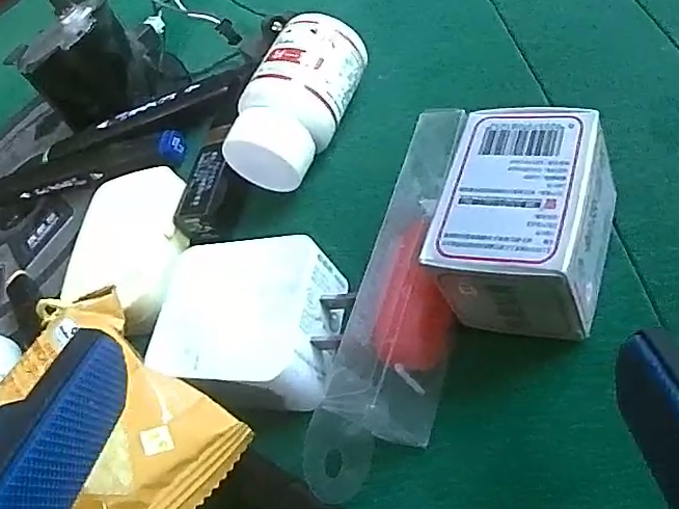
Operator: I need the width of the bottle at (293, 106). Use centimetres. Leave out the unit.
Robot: 3.4
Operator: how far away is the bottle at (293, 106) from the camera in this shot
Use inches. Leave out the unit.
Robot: 8.3
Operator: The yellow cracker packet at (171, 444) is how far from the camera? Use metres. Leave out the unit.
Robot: 0.136
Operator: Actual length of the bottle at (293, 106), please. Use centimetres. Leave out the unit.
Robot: 6.7
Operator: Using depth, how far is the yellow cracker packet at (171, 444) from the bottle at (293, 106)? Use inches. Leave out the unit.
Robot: 4.5
